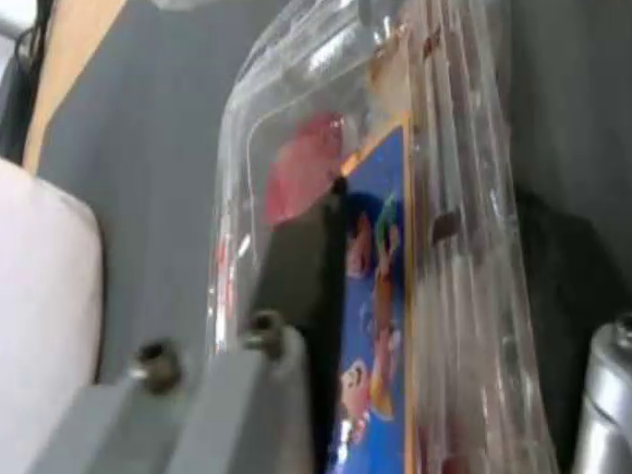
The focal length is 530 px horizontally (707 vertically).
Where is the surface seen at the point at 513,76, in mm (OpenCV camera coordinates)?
(49, -30, 125)

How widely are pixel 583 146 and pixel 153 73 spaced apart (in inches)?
11.03

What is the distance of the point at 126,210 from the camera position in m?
0.33

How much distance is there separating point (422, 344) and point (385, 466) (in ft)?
0.07

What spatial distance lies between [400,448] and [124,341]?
0.22 metres

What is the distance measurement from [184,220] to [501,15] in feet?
0.57

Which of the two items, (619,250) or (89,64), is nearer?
(619,250)

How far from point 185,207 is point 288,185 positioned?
10.4cm

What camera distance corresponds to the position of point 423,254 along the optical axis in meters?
0.12

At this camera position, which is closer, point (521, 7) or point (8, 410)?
point (521, 7)

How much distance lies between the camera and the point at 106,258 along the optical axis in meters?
0.35

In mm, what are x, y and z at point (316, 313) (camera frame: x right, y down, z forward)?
(0, 10, 98)

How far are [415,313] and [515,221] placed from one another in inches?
1.06

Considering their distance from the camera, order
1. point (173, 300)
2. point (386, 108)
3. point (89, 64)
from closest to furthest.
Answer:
point (386, 108), point (173, 300), point (89, 64)

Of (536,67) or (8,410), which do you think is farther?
(8,410)

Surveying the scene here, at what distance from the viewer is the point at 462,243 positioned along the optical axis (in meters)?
0.11

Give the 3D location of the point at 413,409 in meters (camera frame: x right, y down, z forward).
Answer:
(0.021, 0.028, 0.114)

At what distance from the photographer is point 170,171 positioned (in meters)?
0.28

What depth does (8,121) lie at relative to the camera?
718mm

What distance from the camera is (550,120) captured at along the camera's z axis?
0.12 metres

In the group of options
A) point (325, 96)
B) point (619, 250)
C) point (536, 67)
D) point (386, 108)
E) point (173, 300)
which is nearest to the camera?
point (619, 250)

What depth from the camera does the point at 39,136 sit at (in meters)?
0.64

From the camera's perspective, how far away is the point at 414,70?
0.14 meters
